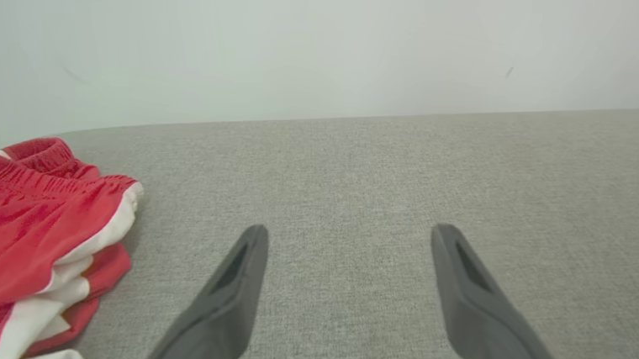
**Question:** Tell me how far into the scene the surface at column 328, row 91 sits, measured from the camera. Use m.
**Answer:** 0.568

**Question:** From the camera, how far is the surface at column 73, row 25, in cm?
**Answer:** 52.8

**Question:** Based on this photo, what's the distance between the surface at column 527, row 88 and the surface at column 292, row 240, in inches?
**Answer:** 19.1

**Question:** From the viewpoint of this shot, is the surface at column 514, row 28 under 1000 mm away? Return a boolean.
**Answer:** true

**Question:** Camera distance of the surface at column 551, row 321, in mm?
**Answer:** 176

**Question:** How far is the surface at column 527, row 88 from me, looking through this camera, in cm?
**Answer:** 56.8

